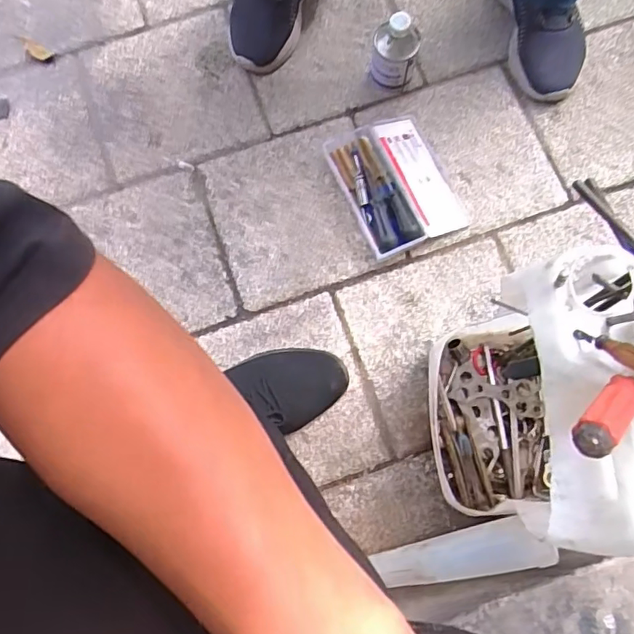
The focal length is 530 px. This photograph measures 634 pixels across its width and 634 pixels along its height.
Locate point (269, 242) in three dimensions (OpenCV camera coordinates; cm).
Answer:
(-6.9, -10.8, 77.0)

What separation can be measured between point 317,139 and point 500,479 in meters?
0.54

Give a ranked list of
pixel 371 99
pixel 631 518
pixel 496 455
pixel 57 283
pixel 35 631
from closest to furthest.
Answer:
pixel 57 283 → pixel 35 631 → pixel 631 518 → pixel 496 455 → pixel 371 99

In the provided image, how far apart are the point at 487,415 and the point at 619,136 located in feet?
1.54

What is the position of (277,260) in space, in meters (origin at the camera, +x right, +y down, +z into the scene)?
(-0.057, -0.081, 0.766)

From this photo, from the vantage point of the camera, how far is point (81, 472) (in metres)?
0.20

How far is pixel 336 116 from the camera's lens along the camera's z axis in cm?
81.5

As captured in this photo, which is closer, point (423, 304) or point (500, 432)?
point (500, 432)

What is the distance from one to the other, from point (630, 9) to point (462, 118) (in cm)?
32.7

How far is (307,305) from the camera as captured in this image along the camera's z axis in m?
0.75

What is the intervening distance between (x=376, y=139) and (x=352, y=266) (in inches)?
7.57

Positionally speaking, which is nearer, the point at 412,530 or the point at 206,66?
the point at 412,530

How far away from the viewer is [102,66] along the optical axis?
32.48 inches

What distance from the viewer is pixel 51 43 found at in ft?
2.72

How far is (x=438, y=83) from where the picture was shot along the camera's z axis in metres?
0.83

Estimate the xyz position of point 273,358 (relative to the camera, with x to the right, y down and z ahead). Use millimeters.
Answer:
(-58, 55, 698)

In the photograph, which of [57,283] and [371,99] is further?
[371,99]

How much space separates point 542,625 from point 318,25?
2.818ft

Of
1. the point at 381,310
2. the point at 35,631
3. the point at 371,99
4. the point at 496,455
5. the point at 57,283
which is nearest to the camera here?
the point at 57,283

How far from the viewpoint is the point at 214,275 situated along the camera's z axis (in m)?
0.76

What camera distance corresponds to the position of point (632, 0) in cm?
83.8

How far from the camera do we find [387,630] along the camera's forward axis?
22.0cm

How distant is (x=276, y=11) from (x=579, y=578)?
0.82m
